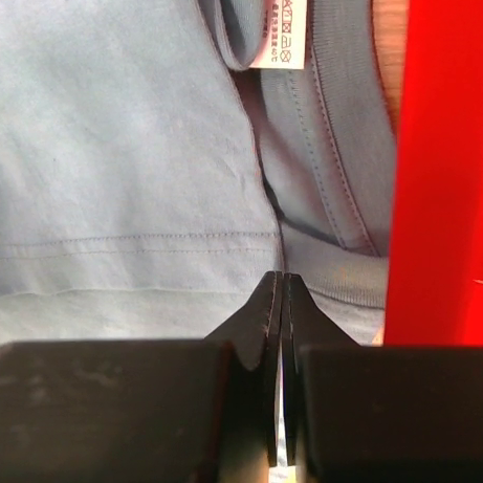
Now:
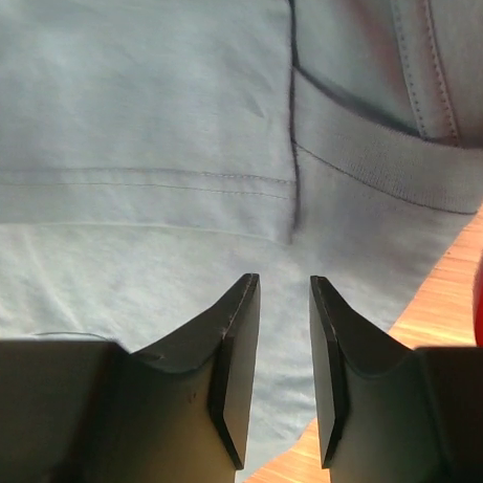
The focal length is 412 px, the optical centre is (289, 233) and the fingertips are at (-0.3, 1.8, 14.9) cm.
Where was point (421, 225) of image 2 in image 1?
[349, 319]
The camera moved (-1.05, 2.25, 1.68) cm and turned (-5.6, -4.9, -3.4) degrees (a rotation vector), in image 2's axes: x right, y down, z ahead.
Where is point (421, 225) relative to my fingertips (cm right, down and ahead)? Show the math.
Match in image 1: (349, 319)
Lens distortion: small
Corrected for the turn = (349, 319) rotated by (5.6, 4.9, 3.4) degrees = (380, 283)
Shift in y = 283 - 225 = 58 px
Pixels from centre = 283 - 233 = 50 px
Depth = (focal length * move down - pixels from centre * move ahead) / shift = (412 * 2.25 - 50 * 1.68) / 58 = (927 - 84) / 58 = 843 / 58 = 14.5 cm
Right of the camera = (x - centre x) * depth / focal length = (421 - 289) * 14.5 / 412 = 4.6 cm
Down from the camera = (y - centre y) * depth / focal length = (225 - 233) * 14.5 / 412 = -0.3 cm
Offset = (right, down, depth) - fingertips = (4.6, -0.3, 14.5) - (-0.3, 1.8, 14.9) = (4.9, -2.1, -0.4) cm
Would the fingertips close on that exact spot? maybe
